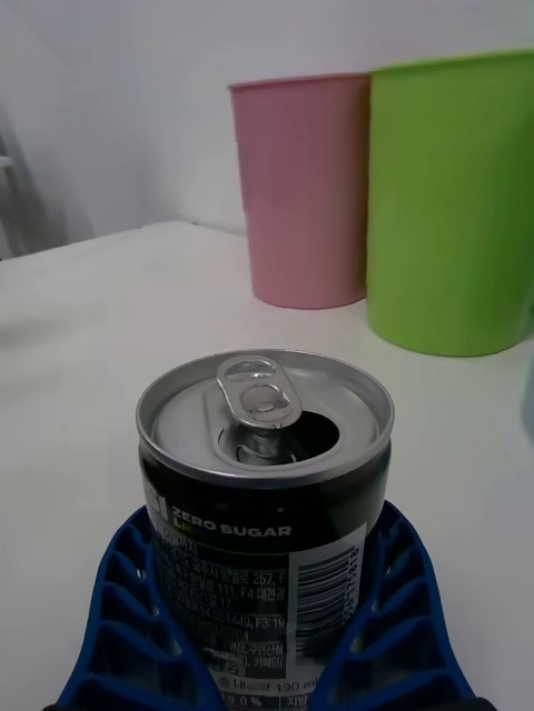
**What's the additional depth of point (x=86, y=89) compared with point (x=274, y=279)?**
roughly 526 mm

**Work out which of point (x=207, y=63) and point (x=453, y=396) is closer to the camera.**
point (x=453, y=396)

**What's the z-distance of point (x=471, y=430) from the camera?**
roughly 298 mm

**Give the depth of point (x=66, y=86) relative to the camera.**
roughly 1090 mm

**What depth would a depth sensor at the camera report for point (x=427, y=531)?**
roughly 231 mm

**Could you work out the distance between point (x=274, y=279) and point (x=66, y=86)?**
roughly 992 mm

**how far is point (x=427, y=531) from point (x=471, y=430) in real life**
roughly 96 mm

